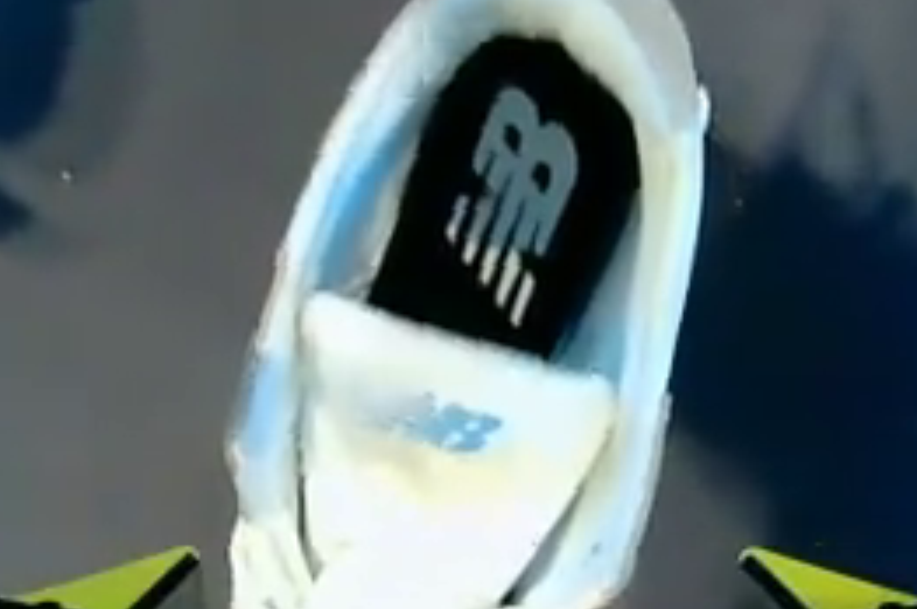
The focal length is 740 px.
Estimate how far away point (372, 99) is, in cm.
15.9
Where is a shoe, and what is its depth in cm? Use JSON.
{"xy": [453, 404], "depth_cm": 14.6}
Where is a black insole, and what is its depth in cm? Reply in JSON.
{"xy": [523, 176], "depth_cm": 19.7}
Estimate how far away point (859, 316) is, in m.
0.23
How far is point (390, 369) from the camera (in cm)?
14.8
